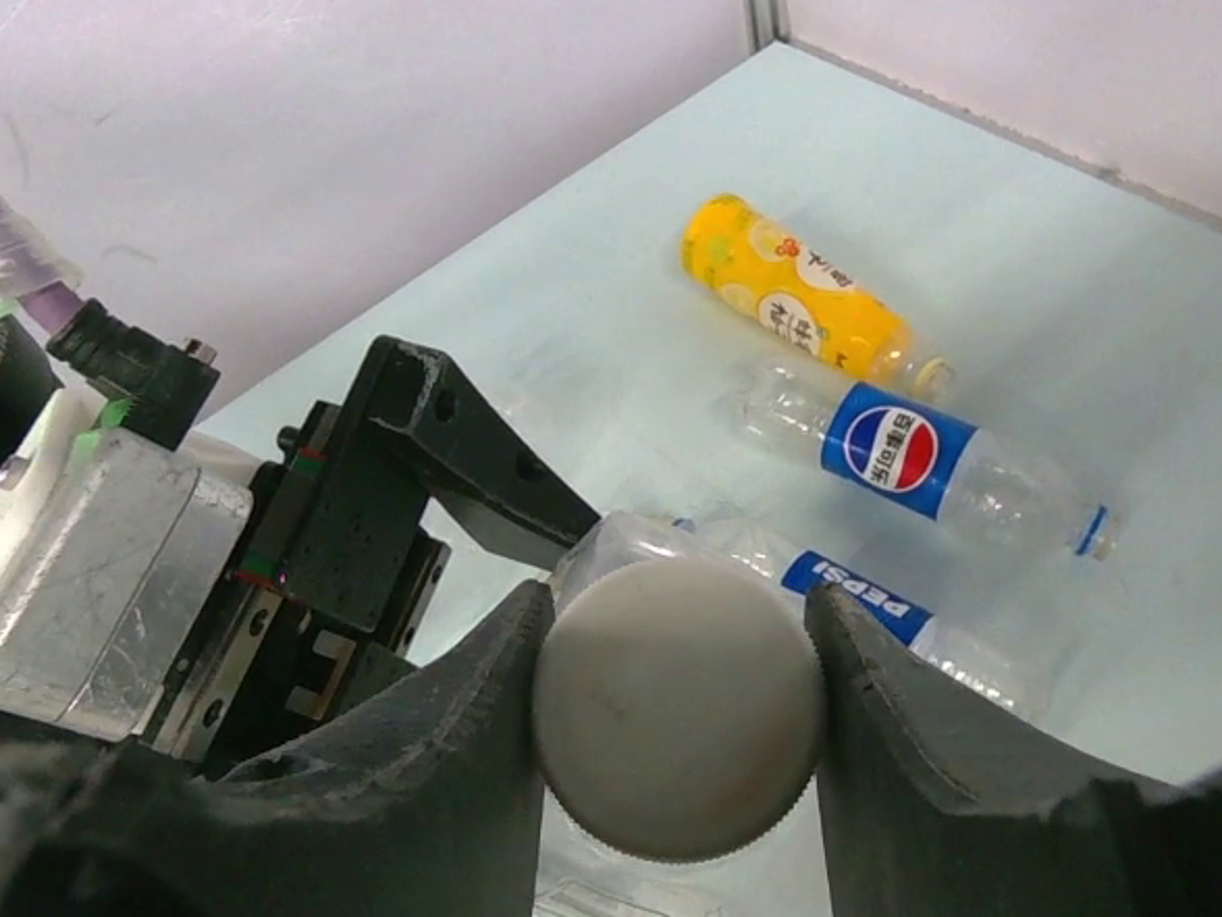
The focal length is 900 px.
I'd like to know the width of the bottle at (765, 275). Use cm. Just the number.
5.6
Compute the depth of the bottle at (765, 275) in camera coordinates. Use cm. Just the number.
59.4
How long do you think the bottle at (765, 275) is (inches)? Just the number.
8.3
